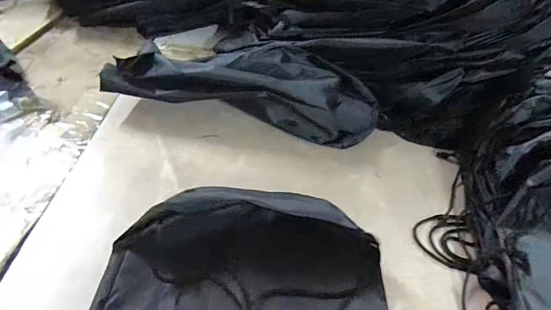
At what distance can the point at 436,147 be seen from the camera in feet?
1.90

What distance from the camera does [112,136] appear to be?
1.712ft

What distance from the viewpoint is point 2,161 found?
46.1cm

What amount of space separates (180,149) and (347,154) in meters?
0.26

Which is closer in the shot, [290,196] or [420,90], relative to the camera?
[290,196]

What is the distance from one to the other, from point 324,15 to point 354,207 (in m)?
0.34

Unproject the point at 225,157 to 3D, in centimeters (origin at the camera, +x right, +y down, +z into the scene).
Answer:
(-7.5, 0.4, 52.3)

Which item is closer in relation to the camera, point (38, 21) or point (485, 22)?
point (485, 22)

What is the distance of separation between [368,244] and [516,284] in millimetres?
163

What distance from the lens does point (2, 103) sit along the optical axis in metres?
0.52

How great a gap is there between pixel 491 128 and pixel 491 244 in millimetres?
208

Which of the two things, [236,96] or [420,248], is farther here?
[236,96]

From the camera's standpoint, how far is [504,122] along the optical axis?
1.754 ft

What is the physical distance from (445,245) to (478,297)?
69 mm

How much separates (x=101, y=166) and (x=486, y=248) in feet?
1.65

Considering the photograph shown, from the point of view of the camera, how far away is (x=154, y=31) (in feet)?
2.59

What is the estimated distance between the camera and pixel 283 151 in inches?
21.85

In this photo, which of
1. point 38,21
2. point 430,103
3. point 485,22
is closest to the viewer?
point 485,22

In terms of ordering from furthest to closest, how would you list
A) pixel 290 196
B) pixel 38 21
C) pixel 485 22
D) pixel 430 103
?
pixel 38 21, pixel 430 103, pixel 485 22, pixel 290 196

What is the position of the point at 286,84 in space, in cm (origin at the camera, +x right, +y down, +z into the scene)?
(1.8, -10.7, 53.5)

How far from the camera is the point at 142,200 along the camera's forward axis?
446 mm

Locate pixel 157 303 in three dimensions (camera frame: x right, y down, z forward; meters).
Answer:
(-0.116, 0.146, 0.342)

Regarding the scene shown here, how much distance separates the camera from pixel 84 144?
51.3 cm
